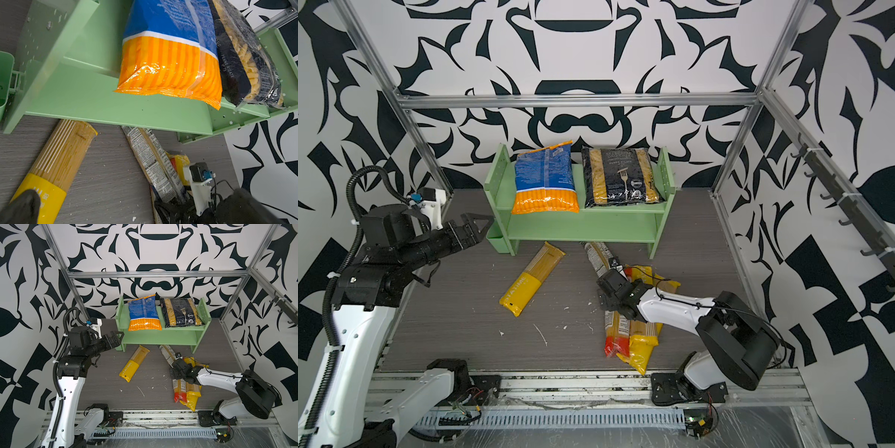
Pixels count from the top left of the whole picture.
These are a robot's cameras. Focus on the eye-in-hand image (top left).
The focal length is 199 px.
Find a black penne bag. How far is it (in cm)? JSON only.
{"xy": [244, 53], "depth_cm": 34.4}
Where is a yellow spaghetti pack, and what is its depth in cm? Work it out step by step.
Pixel: (56, 164)
Endpoints: (21, 182), (63, 202)
Size in pixels = √((63 - 21)² + (202 - 182)²) = 47 px
True size ≈ 8.1 cm
Distance from the camera = focal length · true size / size in pixels = 199 · 8.1 / 47 = 34.3 cm
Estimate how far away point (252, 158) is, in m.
0.802
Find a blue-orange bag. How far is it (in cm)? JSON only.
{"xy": [166, 19], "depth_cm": 21.0}
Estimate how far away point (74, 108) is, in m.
0.336
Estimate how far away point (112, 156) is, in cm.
48.7
